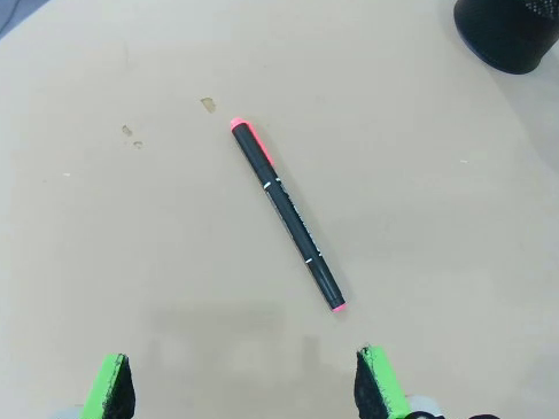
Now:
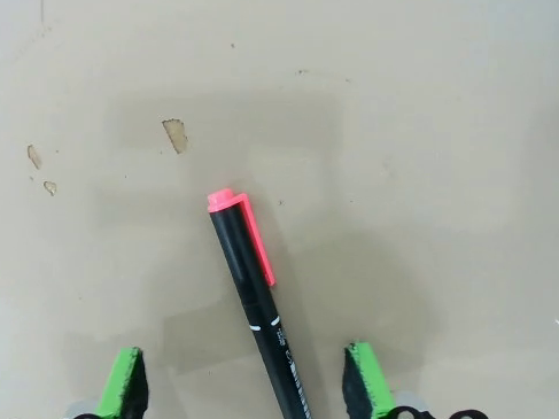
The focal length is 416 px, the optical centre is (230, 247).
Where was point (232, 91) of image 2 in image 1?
[233, 80]
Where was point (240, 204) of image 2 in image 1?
[248, 125]
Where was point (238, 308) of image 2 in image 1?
[255, 185]
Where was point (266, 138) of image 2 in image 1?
[254, 97]
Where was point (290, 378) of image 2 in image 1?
[295, 216]
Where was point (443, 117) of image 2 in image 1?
[338, 71]
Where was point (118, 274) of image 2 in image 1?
[182, 183]
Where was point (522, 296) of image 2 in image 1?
[421, 148]
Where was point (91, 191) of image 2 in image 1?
[163, 140]
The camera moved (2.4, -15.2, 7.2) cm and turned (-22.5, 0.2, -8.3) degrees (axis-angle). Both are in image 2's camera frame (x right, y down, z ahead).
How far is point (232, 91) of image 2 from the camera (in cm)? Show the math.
In image 1: (233, 80)
Lens distortion: too large to triangulate
Depth by eye: about 13.0 cm
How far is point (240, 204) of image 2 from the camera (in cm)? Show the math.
In image 1: (248, 125)
Lens distortion: small
With the camera's turn undone = (248, 125) rotated by (22.5, -0.2, 8.3) degrees = (286, -82)
Disparity in y = -82 - 204 = -286 px
Pixels from centre = -82 - 247 = -329 px
Depth = (focal length * move down - pixels from centre * move ahead) / disparity = (416 * (-15.2) - (-329) * 7.2) / (-286) = (-6323.2 - (-2368.8)) / (-286) = -3954.4 / (-286) = 13.8 cm
